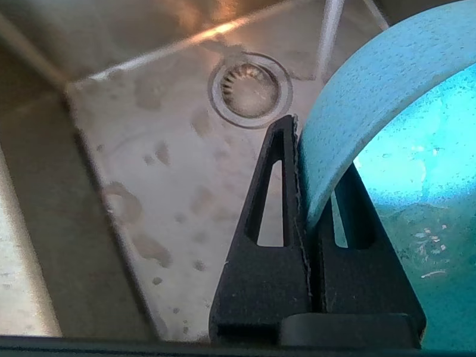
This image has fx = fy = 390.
How wide is the drain located at (249, 83), for grasping purposes in cm? Leave out the unit.
Answer: 11.7
